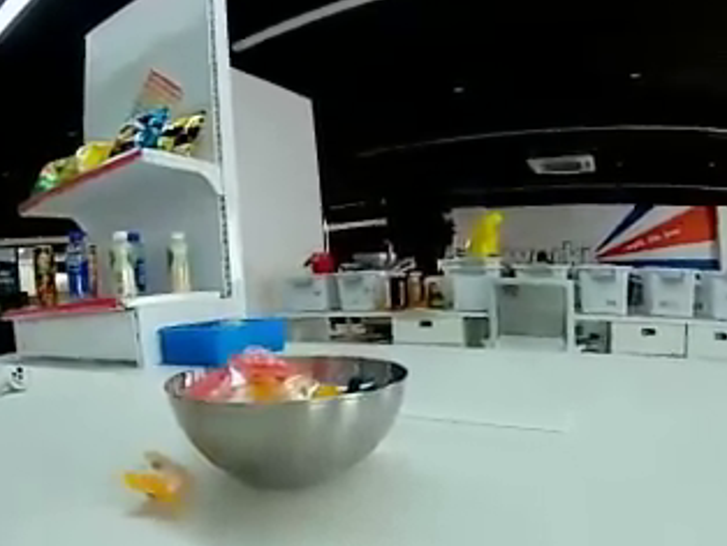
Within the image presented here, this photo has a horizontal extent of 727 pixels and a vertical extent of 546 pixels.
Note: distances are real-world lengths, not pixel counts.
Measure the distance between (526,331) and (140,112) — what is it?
1.975 metres

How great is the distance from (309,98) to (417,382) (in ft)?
13.556

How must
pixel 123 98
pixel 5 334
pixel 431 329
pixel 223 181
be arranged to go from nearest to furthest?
pixel 223 181
pixel 123 98
pixel 431 329
pixel 5 334

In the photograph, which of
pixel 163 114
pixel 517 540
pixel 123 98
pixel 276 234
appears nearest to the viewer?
pixel 517 540

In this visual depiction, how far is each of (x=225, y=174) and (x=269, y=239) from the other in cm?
204.9

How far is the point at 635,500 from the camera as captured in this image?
0.308m

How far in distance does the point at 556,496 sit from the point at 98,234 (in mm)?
1646

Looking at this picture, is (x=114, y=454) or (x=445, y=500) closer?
(x=445, y=500)

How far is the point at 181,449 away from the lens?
0.456 meters

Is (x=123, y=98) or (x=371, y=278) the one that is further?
(x=371, y=278)

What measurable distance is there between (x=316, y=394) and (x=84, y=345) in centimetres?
102.2

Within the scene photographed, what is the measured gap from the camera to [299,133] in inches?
150.99

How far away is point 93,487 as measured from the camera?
0.343 metres

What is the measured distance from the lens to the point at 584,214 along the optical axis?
7.155 meters

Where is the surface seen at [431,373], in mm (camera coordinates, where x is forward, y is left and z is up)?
(854, -124, -174)

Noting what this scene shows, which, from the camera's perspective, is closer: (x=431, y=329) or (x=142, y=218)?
(x=142, y=218)

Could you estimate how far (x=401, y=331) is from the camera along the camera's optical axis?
2.650 m

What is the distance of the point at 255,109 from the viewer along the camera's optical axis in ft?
11.128

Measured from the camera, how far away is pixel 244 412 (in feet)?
0.965

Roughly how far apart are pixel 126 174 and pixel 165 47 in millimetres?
586

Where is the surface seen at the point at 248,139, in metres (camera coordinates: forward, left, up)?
(3.285, 0.754, 0.953)

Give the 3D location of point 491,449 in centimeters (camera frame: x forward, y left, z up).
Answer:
(44.9, -13.3, -16.6)

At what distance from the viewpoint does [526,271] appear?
238.4 centimetres
